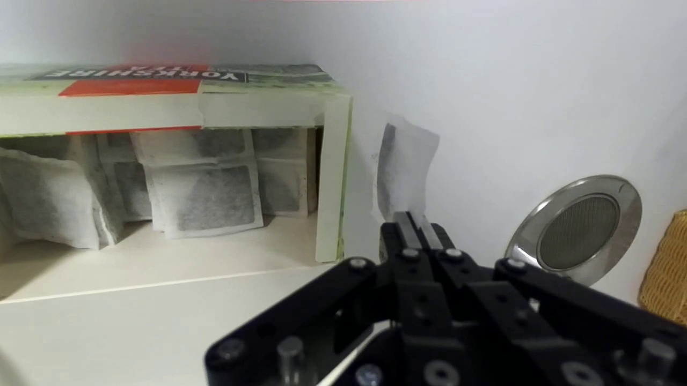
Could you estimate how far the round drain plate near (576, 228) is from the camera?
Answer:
55.0 cm
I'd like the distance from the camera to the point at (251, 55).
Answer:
33.5 cm
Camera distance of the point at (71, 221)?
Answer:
29.1 cm
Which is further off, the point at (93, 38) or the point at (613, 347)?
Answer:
The point at (93, 38)
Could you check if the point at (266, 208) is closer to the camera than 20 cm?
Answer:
No
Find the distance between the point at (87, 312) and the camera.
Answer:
26.8 cm
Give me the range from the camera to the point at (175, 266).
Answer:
28.8 cm
